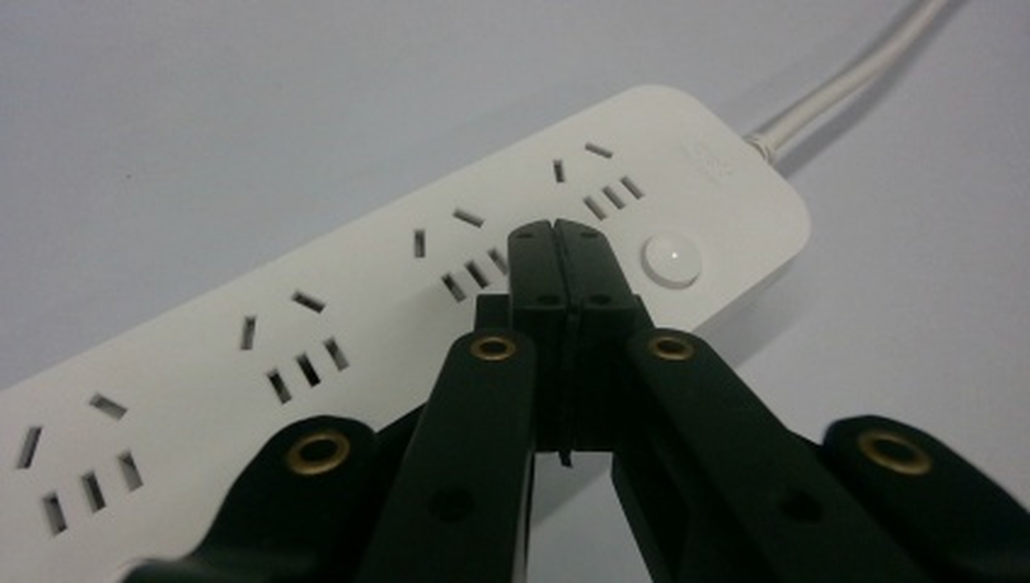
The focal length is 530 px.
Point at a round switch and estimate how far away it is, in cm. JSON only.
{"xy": [671, 248], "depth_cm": 13.1}
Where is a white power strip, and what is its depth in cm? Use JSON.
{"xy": [137, 426], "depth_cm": 10.2}
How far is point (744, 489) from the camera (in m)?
0.05
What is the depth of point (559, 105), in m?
0.20
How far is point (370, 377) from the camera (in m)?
0.11
